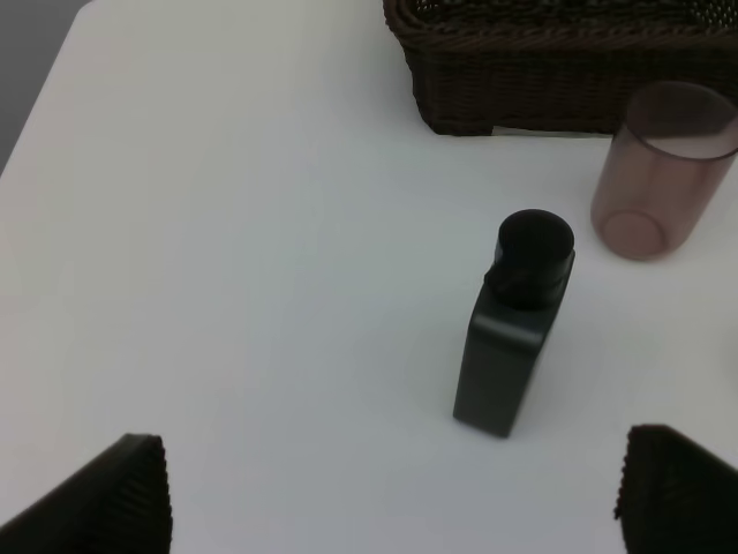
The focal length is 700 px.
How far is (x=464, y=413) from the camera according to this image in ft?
1.215

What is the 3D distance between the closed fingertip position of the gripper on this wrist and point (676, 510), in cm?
4.6

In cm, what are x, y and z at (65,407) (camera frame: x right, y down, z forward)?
(-17.1, 7.0, 38.9)

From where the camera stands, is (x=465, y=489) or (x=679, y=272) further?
(x=679, y=272)

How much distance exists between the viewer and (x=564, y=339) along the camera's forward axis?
41.6cm

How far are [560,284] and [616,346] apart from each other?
0.452ft

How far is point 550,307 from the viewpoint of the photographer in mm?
300

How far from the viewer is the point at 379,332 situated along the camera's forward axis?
41.8 cm

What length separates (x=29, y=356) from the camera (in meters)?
0.407

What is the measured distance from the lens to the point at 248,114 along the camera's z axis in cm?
52.3

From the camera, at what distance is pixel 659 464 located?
0.107m

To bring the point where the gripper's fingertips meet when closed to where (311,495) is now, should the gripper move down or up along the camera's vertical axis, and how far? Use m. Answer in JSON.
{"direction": "down", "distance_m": 0.080}

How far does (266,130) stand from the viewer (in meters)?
0.514

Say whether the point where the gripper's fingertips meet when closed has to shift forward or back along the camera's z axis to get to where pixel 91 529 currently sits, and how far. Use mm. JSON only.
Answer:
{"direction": "back", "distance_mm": 29}

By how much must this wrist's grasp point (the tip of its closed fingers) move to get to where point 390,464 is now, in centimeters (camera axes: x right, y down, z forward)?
(0.5, 6.7, 24.9)

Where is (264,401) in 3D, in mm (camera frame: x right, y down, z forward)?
(-62, 67, 393)

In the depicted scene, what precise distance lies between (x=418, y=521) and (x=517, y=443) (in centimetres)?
6.9

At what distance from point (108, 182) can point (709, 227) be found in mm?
404

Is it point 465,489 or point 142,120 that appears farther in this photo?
point 142,120

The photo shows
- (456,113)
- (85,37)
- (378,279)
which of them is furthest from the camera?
(85,37)

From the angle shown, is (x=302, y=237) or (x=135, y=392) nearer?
(x=135, y=392)

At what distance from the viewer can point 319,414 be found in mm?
388

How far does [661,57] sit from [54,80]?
436 millimetres

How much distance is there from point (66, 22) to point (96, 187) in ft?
0.927

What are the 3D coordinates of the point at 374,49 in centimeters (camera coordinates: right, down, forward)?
(-0.1, -18.8, 56.8)

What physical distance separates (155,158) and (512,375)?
12.24 inches

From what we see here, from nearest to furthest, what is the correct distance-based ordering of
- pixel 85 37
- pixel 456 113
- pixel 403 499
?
pixel 403 499
pixel 456 113
pixel 85 37
